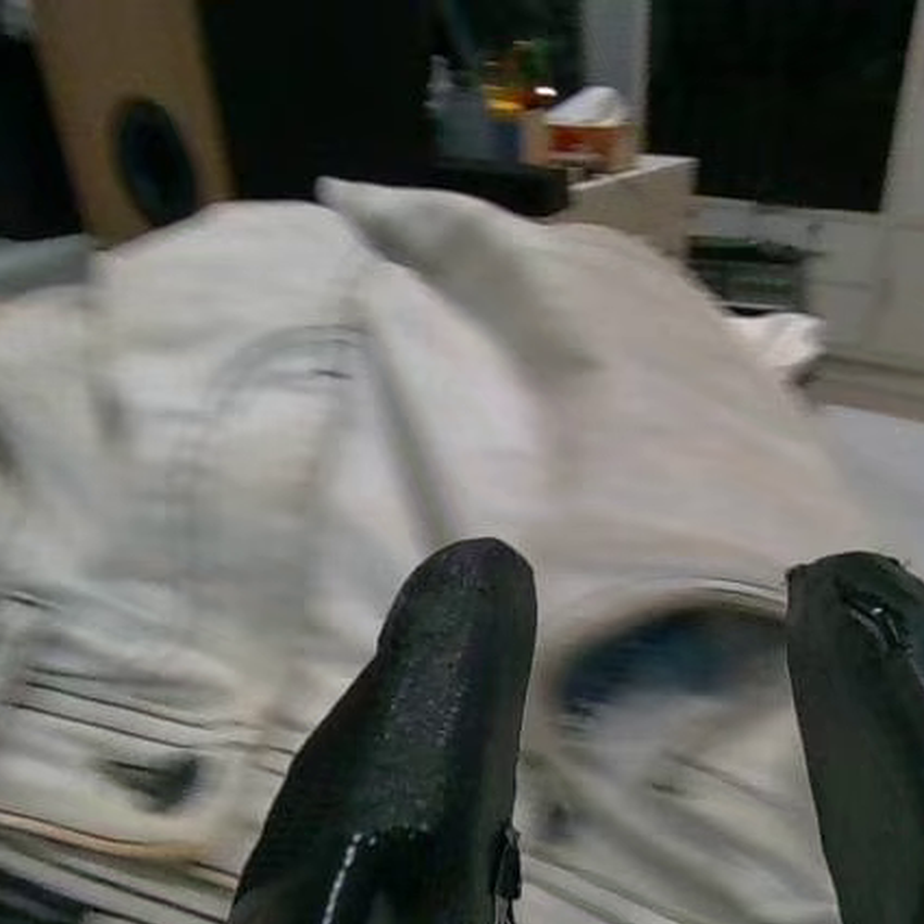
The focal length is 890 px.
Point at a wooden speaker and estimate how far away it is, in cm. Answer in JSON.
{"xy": [188, 103], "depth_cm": 73.4}
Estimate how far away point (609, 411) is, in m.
0.243
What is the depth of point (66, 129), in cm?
80.7
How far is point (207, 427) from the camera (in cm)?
26.5
